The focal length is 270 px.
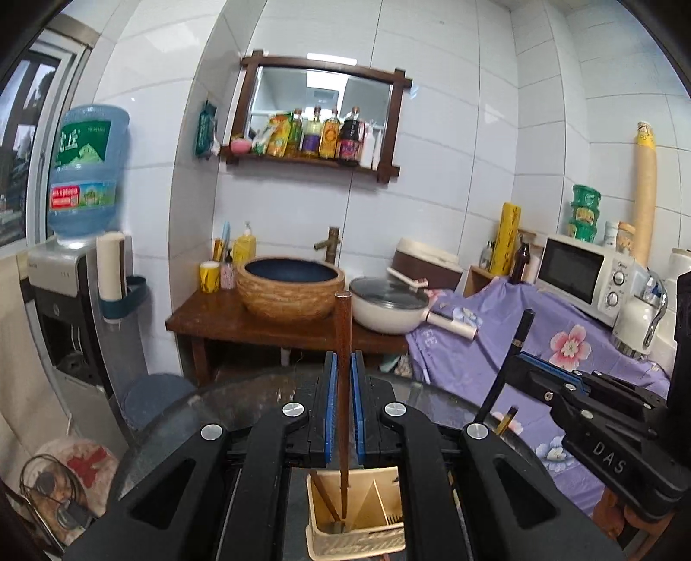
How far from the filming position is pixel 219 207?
103.8 cm

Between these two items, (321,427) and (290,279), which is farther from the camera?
(290,279)

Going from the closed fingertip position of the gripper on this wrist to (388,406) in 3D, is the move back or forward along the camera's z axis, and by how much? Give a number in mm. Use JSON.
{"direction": "back", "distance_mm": 51}

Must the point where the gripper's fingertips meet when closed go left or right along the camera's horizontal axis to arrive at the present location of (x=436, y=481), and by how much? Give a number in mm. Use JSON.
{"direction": "right", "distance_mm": 22}

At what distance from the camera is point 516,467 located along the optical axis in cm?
4.6

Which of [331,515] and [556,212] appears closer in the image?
[331,515]

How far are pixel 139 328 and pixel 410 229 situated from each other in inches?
48.27

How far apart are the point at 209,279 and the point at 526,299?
126.6 cm

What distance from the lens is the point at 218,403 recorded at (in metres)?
0.455

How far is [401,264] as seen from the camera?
1042mm

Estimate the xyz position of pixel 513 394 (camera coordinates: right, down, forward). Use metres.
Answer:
(0.527, 0.327, 0.663)

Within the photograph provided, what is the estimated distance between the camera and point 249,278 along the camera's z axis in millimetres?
775

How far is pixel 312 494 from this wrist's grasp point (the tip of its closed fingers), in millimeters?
167

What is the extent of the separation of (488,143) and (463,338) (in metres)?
1.031

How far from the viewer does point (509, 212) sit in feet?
3.406

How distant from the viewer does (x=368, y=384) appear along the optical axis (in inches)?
3.67

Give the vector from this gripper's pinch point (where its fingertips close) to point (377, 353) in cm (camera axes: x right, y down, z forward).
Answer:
(10.9, 17.6, 73.3)

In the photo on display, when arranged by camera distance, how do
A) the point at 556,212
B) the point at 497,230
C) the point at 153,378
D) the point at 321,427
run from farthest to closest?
1. the point at 497,230
2. the point at 556,212
3. the point at 153,378
4. the point at 321,427

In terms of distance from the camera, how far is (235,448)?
0.219 ft

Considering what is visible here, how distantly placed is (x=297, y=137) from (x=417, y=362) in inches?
37.56

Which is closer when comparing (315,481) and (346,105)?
(315,481)

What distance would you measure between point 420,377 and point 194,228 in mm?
970

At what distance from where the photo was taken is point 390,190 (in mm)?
1121

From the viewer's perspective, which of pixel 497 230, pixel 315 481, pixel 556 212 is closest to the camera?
pixel 315 481

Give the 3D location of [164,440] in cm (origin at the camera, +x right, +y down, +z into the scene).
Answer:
(-31.3, 26.1, 32.4)

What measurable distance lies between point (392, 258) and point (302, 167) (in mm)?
582

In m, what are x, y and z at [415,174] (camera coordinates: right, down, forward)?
(0.324, -0.531, 1.110)
